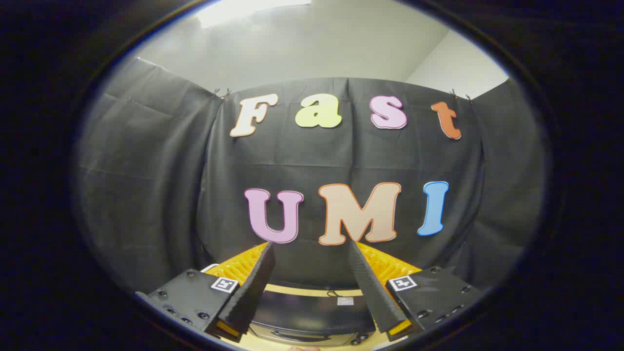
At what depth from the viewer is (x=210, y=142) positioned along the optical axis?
775mm

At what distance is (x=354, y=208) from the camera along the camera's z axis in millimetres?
635

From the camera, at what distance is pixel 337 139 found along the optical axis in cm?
66.4

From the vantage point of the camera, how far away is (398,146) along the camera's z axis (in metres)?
0.621

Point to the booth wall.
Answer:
[146, 170]

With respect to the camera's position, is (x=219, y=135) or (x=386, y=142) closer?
(x=386, y=142)

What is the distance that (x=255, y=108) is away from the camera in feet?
2.478

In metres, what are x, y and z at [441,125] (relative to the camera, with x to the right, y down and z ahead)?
(0.656, -0.335, 0.582)

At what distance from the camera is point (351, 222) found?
635 mm

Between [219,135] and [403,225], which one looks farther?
[219,135]

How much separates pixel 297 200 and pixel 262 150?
31.9 cm

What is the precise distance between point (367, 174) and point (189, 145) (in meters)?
0.947

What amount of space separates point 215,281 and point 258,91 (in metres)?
1.014

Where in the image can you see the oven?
(312,317)

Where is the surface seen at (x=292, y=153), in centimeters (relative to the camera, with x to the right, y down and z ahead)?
(-10.2, -14.2, 69.1)

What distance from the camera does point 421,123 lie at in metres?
0.603

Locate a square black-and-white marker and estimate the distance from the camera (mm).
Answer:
(224, 284), 56 mm

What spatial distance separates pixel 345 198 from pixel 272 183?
1.086ft

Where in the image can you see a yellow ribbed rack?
(390, 265)

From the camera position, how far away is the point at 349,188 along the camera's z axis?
64.2 cm
